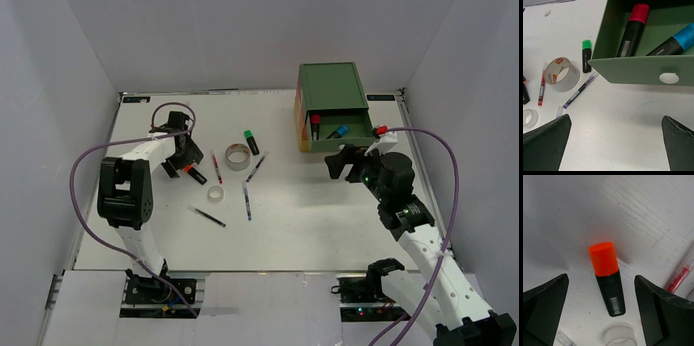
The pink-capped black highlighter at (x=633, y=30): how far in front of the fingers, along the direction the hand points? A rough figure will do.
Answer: About 16 cm.
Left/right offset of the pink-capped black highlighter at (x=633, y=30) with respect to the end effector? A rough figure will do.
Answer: Close to 2 cm to the right.
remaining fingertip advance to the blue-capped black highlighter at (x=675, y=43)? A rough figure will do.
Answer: 12 cm ahead.
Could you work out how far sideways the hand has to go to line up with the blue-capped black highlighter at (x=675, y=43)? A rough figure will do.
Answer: 7 cm to the right, more or less.
